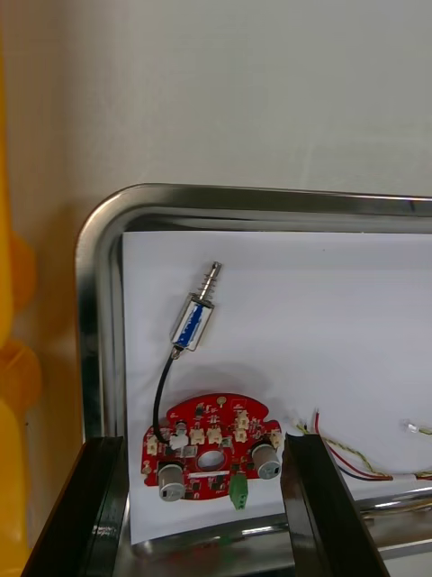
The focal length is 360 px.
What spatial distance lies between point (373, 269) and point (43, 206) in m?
0.209

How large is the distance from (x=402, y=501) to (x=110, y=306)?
0.283 metres

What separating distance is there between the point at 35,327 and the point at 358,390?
22.2 cm

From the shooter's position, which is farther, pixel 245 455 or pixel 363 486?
pixel 363 486

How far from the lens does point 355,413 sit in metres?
0.259

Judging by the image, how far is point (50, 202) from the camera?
191mm

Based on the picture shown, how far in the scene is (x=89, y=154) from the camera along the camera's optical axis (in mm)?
191

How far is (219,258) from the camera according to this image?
0.702 ft

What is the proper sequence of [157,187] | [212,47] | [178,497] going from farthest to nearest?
[178,497] > [212,47] > [157,187]

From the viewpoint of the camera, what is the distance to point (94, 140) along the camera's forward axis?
0.190 m

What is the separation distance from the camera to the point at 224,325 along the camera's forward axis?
223mm

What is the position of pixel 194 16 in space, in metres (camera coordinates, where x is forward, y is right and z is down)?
(0.188, -0.007, -0.141)

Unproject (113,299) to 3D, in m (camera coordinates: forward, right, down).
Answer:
(0.199, -0.053, 0.011)

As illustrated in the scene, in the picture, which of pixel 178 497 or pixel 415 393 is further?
pixel 415 393

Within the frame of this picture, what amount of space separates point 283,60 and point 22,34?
138mm

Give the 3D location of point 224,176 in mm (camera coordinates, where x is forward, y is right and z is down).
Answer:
(208, 10, -61)

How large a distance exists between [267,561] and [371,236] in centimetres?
23.1

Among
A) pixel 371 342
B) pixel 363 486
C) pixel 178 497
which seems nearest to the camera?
pixel 178 497

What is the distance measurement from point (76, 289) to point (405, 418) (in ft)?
0.850

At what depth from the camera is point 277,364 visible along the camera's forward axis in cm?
23.7

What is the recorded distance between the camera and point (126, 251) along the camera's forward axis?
7.89 inches

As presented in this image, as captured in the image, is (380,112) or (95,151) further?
(380,112)

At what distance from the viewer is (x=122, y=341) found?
210 millimetres
